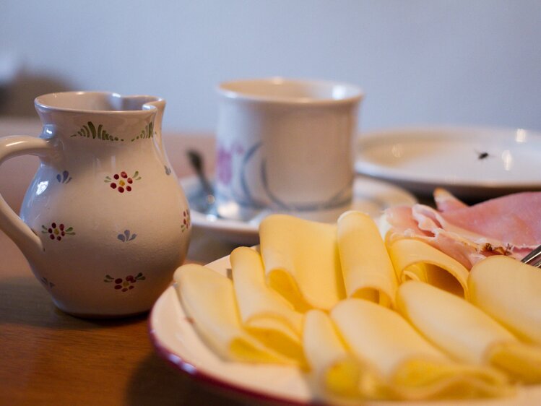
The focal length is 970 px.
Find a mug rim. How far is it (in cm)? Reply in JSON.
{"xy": [282, 81], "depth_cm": 67.0}
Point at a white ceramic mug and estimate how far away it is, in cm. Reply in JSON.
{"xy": [286, 147], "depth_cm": 58.4}
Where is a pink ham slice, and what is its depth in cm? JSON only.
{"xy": [472, 226], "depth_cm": 49.7}
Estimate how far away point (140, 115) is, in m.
0.439
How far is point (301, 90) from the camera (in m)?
0.669
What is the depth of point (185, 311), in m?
0.392
